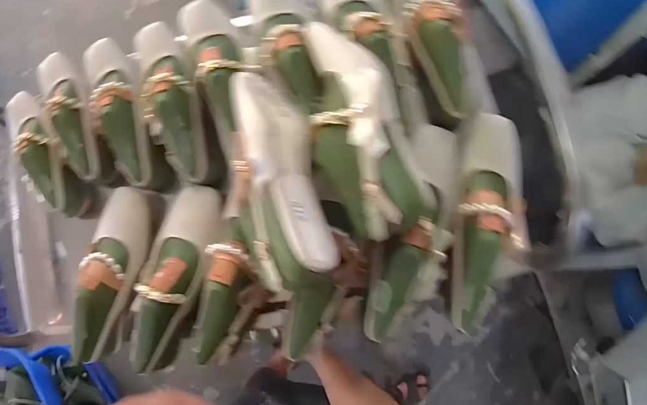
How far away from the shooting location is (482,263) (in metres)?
0.40

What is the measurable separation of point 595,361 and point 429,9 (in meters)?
0.72

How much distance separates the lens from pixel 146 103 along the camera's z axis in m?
0.46

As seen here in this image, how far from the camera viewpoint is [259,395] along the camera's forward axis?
2.457 ft

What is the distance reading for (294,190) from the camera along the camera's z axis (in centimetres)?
37.3

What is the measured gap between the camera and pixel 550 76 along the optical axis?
1.086 feet

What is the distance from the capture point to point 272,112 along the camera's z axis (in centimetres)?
38.3

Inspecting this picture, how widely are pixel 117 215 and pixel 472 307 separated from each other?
0.46 meters

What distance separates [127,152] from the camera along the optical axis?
17.71 inches

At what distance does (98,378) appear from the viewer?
0.97 m

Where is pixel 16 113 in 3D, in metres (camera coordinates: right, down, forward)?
(-0.504, -0.150, 0.489)

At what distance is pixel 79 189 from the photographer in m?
0.50

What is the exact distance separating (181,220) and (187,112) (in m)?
0.14

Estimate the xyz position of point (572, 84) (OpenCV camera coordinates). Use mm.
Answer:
(658, -292, 826)

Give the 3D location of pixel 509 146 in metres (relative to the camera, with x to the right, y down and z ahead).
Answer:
(0.232, -0.066, 0.439)
